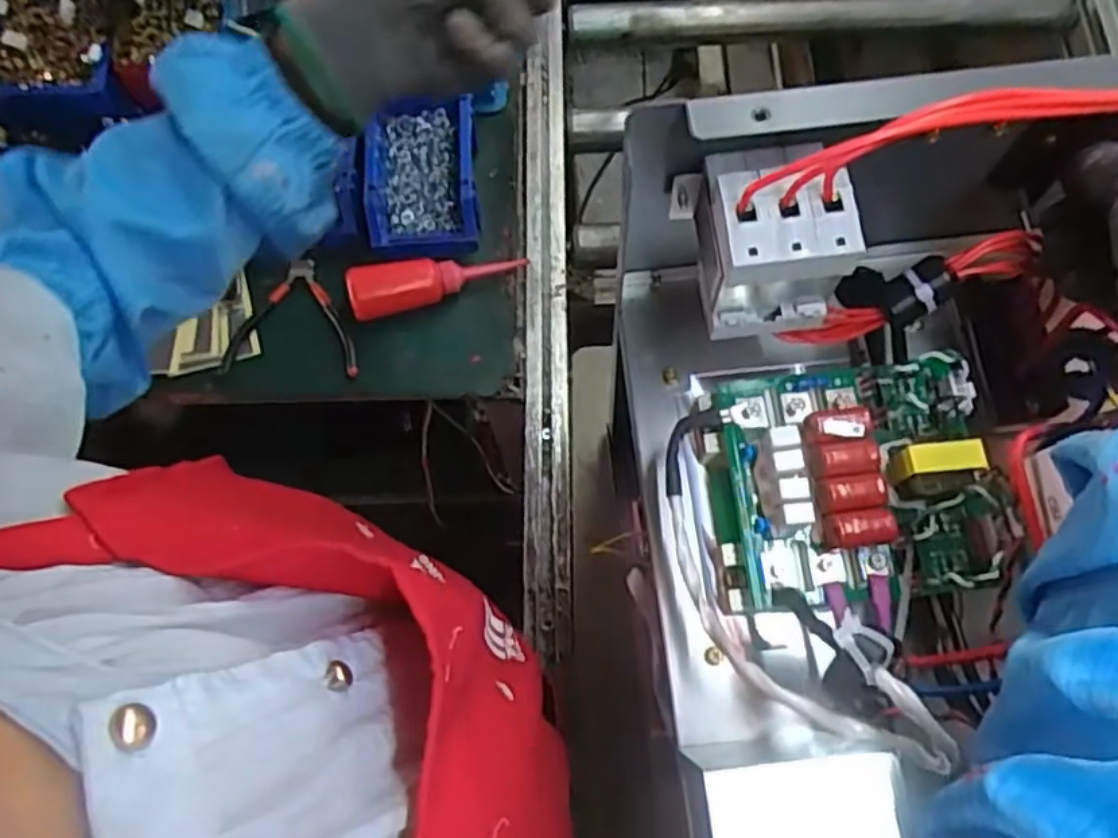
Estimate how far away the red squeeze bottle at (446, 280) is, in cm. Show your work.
Edge pixels: (345, 288), (527, 263)
True size across the line of sight ≈ 17.4 cm
Apparent size = √((527 − 345)² + (288 − 263)²) = 184 px
Focal length ≈ 780 px
Distance from the camera = focal length × true size / apparent size = 780 × 17.4 / 184 = 73.8 cm
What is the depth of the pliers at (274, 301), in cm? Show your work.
Edge pixels: (220, 367), (358, 367)
True size across the line of sight ≈ 13.2 cm
Apparent size = 358 − 220 = 138 px
Distance from the camera = focal length × true size / apparent size = 780 × 13.2 / 138 = 74.6 cm
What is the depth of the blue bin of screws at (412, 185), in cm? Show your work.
Edge pixels: (419, 105), (419, 255)
True size across the line of sight ≈ 14.6 cm
Apparent size = 255 − 105 = 150 px
Distance from the camera = focal length × true size / apparent size = 780 × 14.6 / 150 = 75.9 cm
